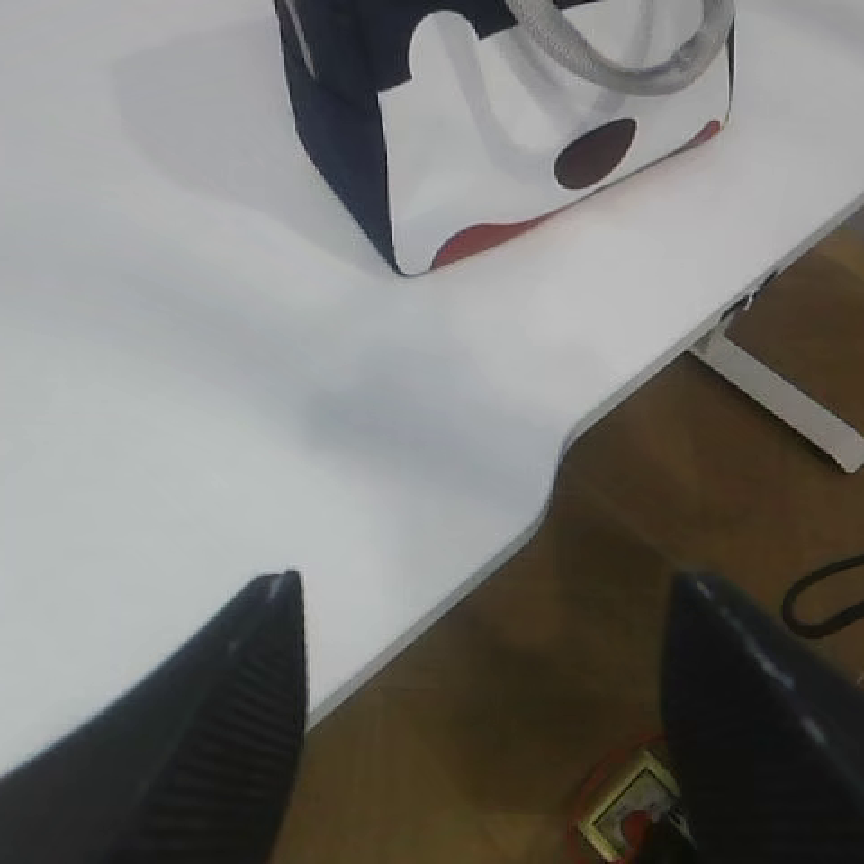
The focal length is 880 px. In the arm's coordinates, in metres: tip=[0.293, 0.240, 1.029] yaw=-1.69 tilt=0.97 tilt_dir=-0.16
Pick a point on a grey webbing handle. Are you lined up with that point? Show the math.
Grey webbing handle: pixel (652, 81)
Spot straight below the gripper: (441, 854)
Gap right in the image ≈ 0.073 m
Gap up in the image ≈ 0.268 m
Image right, in the arm's axes = (cos(yaw), sin(yaw)) = (cos(-1.69), sin(-1.69)) = (-0.119, -0.993)
Image up, in the arm's axes = (-sin(yaw), cos(yaw)) = (0.993, -0.119)
Move = gap right · image right + gap up · image up = 0.073 · (-0.119, -0.993) + 0.268 · (0.993, -0.119) = (0.257, -0.104) m
Goal = tip + move = (0.293, 0.240) + (0.257, -0.104) = (0.550, 0.136) m
Distance to move = √(0.257² + (-0.104)²) = 0.277 m
Lined up (within 0.02 m)? 0.277 ≥ 0.02, so no
